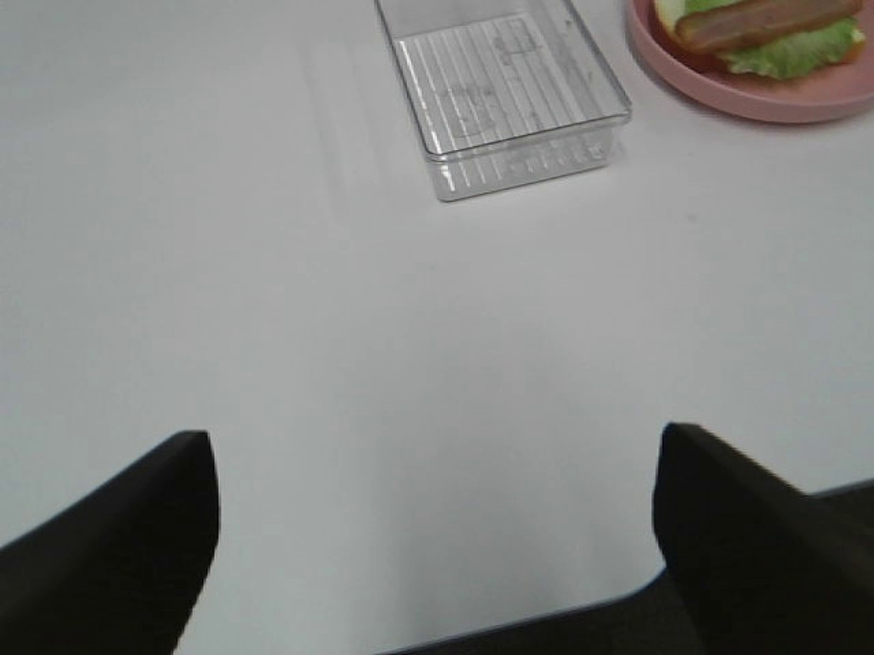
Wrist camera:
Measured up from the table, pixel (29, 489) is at 0 cm.
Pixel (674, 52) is 2 cm above the table.
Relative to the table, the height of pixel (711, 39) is 3 cm.
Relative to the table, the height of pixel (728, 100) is 2 cm.
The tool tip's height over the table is 23 cm.
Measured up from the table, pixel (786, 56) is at 3 cm.
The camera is 35 cm above the table.
